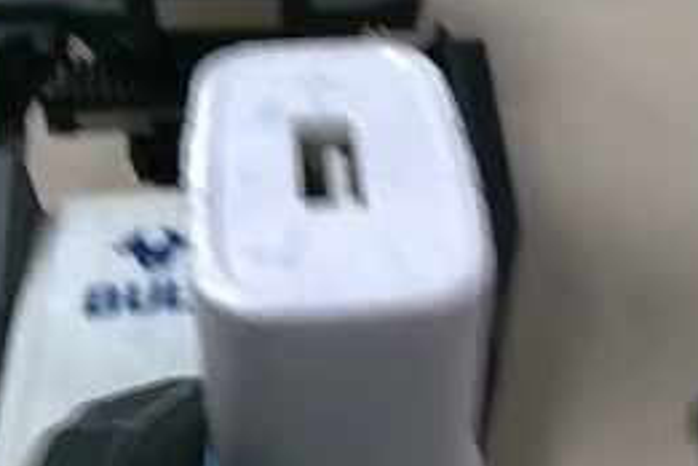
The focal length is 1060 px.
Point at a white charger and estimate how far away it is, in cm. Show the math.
Location: (340, 228)
Opposite edges: (200, 356), (485, 330)
Size in pixels = √((485 − 200)² + (356 − 330)²) = 286 px
Real size ≈ 2.5 cm
Distance from the camera = focal length × real size ÷ size in pixels = 1060 × 2.5 ÷ 286 = 9.3 cm
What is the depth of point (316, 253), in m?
0.094
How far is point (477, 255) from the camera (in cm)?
9.5
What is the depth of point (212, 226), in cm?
9.6
